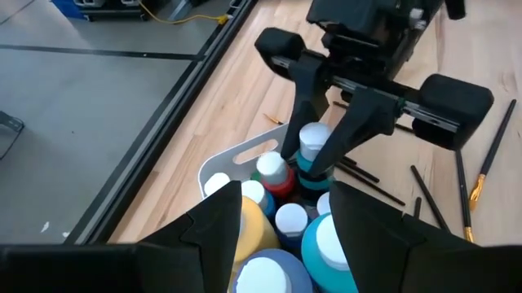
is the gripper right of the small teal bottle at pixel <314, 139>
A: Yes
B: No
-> B
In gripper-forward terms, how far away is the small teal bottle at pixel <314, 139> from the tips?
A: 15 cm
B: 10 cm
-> B
